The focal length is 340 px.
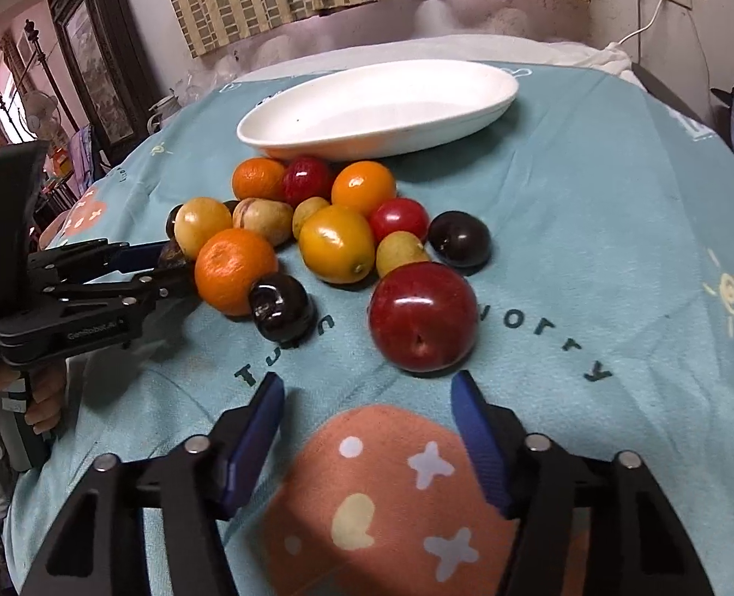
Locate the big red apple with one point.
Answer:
[423, 315]

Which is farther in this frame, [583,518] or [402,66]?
[402,66]

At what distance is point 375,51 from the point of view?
509mm

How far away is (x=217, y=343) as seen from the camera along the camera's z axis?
6.54 inches

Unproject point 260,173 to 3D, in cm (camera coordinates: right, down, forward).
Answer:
(-7.4, -8.6, 21.3)

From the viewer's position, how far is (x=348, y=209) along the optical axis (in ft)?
0.54

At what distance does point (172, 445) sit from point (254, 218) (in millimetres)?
130

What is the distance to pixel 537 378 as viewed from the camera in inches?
4.40

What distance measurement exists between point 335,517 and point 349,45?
128.3 centimetres

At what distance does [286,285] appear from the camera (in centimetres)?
14.9

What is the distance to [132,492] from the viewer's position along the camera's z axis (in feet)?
0.19

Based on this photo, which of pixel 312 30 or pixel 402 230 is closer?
pixel 402 230

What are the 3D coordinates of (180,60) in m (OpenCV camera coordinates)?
(-0.884, -1.115, 1.097)

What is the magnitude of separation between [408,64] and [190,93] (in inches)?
42.31

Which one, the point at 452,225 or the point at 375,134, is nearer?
the point at 452,225

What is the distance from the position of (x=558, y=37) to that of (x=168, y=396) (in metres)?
1.22

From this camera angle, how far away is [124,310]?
12.6cm

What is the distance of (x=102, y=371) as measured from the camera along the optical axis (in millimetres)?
172
